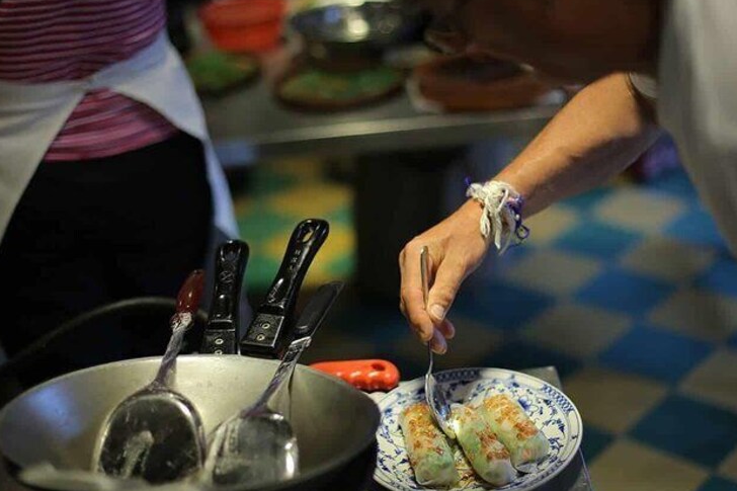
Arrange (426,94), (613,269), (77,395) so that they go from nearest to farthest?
1. (77,395)
2. (426,94)
3. (613,269)

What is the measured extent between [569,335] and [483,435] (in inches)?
62.3

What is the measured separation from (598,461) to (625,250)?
95 cm

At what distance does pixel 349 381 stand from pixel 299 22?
153 centimetres

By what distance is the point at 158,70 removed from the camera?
1.57 meters

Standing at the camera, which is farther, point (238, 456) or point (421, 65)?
point (421, 65)

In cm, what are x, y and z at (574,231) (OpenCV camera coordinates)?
(60, -4, 303)

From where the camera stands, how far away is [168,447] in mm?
864

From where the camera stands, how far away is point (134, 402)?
2.93 ft

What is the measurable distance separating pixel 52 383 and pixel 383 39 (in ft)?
5.26

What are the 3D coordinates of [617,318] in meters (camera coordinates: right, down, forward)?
(0.62, 0.18, 2.60)

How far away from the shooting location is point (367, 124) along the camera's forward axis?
84.3 inches

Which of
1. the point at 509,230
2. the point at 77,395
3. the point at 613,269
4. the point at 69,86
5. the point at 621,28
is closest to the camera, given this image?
the point at 621,28

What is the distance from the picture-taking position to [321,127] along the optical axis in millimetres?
2159

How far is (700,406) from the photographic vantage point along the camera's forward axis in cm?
222

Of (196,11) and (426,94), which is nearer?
(426,94)

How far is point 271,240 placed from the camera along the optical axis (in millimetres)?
3135

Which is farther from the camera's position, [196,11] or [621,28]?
[196,11]

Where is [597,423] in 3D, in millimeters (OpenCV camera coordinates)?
(490, 381, 2212)

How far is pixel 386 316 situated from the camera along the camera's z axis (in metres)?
2.72

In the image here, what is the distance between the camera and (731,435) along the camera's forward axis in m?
2.13

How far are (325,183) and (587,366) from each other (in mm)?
1350

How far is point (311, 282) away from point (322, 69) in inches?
28.3
